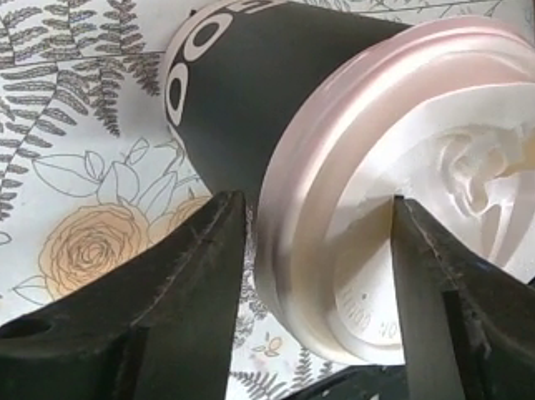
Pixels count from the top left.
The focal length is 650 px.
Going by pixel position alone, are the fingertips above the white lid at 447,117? no
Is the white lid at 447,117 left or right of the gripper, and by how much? 0.029 m right
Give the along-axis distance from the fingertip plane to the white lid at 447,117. 0.012 m
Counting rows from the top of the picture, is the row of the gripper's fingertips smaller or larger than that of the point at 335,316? smaller
